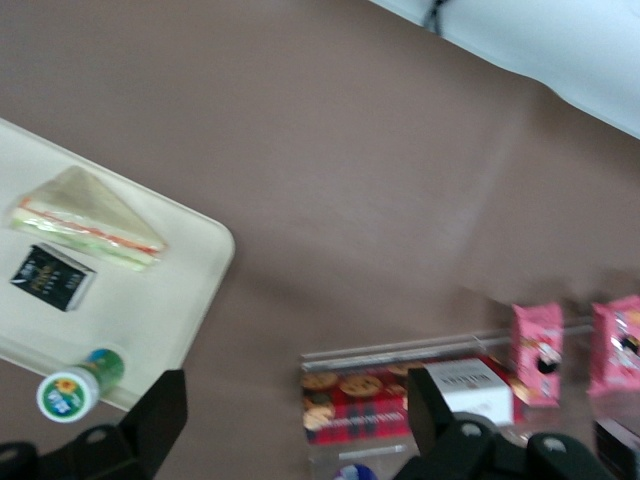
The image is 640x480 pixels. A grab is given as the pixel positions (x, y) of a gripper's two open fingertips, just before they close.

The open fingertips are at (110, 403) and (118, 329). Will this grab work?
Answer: No

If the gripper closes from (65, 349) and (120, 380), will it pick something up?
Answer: No

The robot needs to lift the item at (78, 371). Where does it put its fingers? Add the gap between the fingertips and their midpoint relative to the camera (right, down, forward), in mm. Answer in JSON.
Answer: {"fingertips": [[60, 359], [102, 411]], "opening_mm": 76, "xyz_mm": [-276, 165, 434]}

